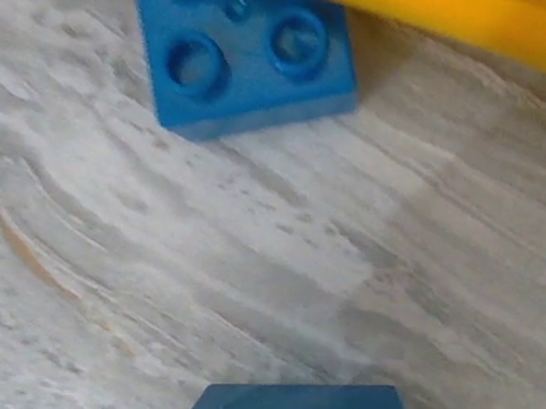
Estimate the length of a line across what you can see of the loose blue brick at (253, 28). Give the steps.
Real size ≈ 3.1 cm
Opposite edges: (145, 48), (344, 13)
Size in pixels = sqrt((344 - 145)^2 + (48 - 13)^2) = 202 px
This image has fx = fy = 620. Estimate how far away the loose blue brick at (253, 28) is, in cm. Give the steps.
Distance from the camera = focal length * real size / size in pixels = 620 * 3.1 / 202 = 9.5 cm
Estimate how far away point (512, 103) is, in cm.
10.8
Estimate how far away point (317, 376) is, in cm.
11.4
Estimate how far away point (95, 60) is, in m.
0.12
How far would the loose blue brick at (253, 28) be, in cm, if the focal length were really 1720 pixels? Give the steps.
Distance from the camera = focal length * real size / size in pixels = 1720 * 3.1 / 202 = 26.4 cm
